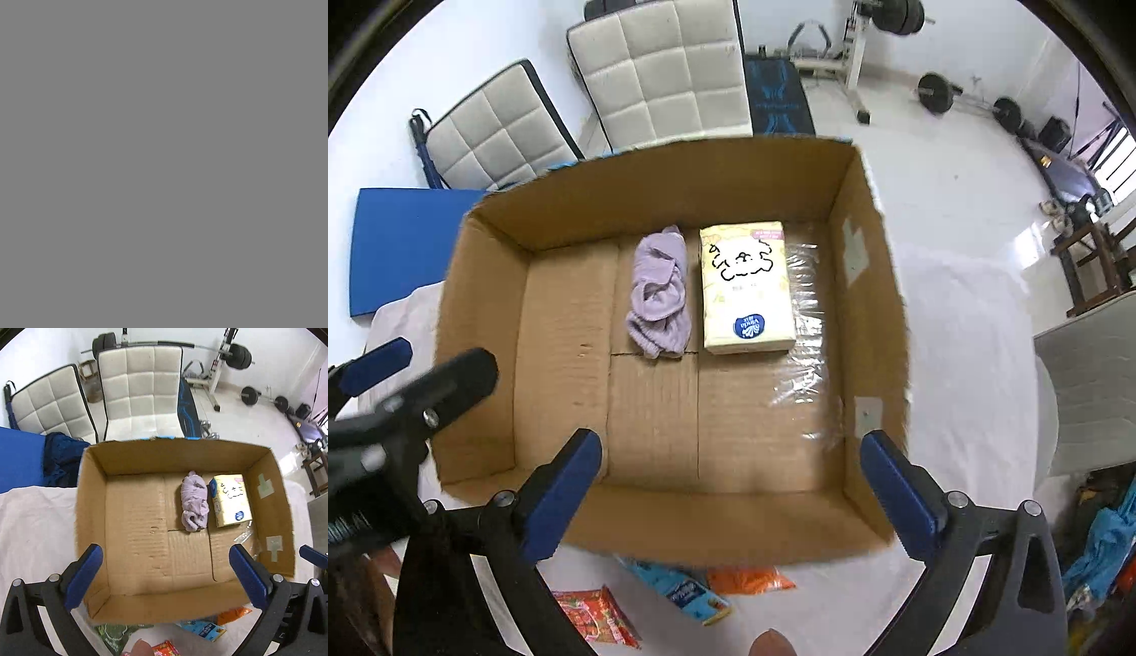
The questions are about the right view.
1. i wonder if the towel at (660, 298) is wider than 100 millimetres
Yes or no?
No.
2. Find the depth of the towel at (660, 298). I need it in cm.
About 24.4 centimetres from the camera.
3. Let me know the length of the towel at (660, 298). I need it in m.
I make the towel at (660, 298) about 0.106 metres.
